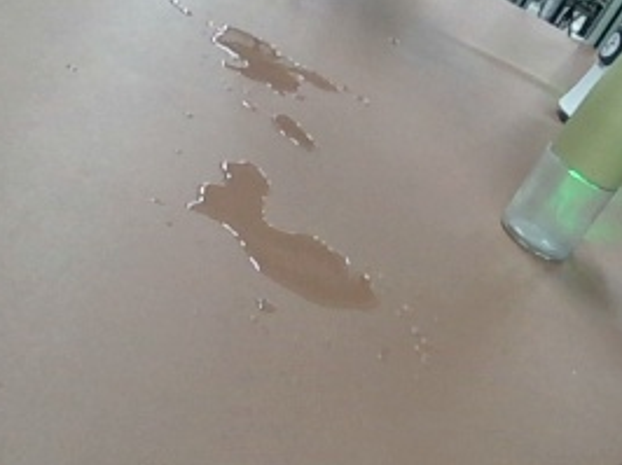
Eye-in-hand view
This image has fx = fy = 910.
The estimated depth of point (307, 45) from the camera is 998 mm.
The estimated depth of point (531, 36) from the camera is 1675 mm.
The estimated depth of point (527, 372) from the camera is 632 mm.
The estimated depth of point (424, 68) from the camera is 1134 mm.
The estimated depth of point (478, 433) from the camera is 543 mm.
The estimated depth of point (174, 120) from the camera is 695 mm.
